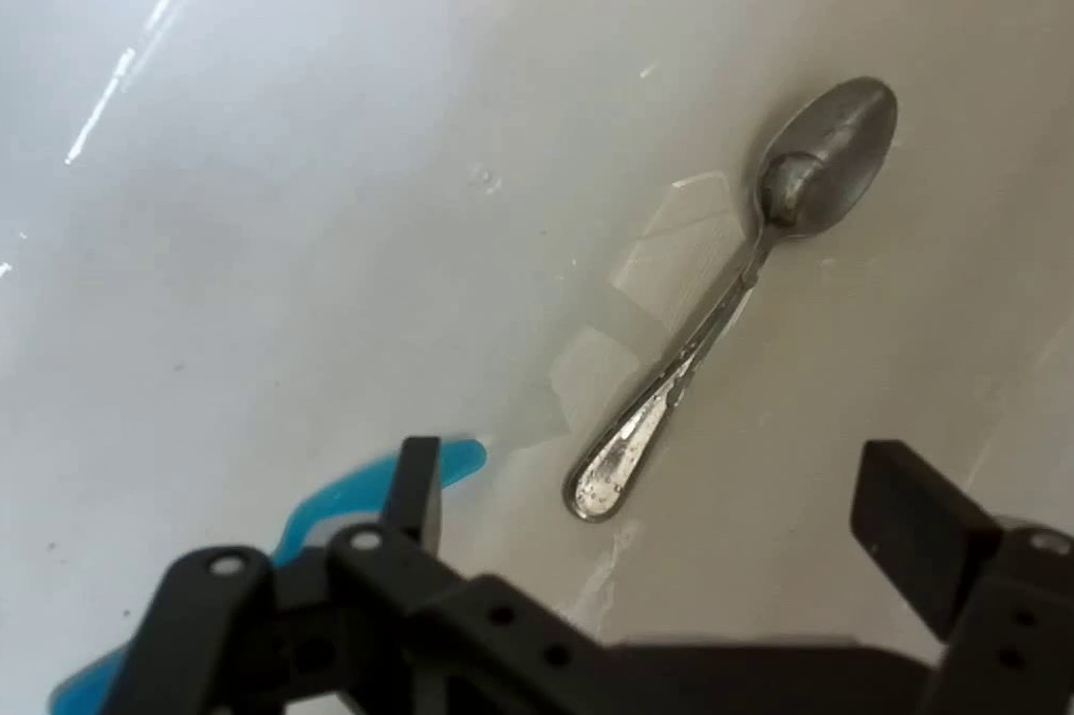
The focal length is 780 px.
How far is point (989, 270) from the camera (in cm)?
32.1
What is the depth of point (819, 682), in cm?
8.9
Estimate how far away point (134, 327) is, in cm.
26.3
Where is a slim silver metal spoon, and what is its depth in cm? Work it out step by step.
Position in the image: (715, 321)
Edges: (562, 495), (883, 82)
Apparent size = √((883 − 562)² + (495 − 82)²) = 523 px
True size ≈ 19.2 cm
Distance from the camera = focal length × true size / apparent size = 780 × 19.2 / 523 = 28.6 cm
